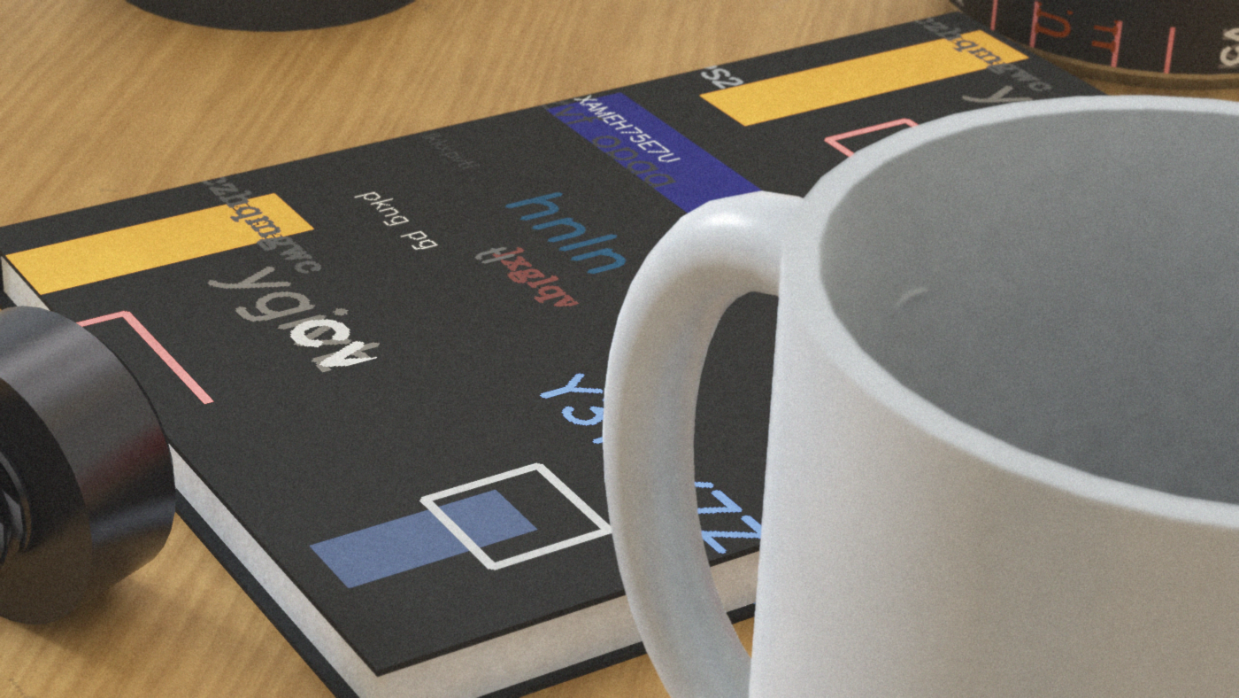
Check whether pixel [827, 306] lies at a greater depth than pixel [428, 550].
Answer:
No.
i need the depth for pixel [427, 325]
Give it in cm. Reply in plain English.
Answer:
Roughly 40 centimetres.
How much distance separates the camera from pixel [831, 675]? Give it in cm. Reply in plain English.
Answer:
23 centimetres.
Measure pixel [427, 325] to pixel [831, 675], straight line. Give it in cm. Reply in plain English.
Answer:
Roughly 18 centimetres in a straight line.
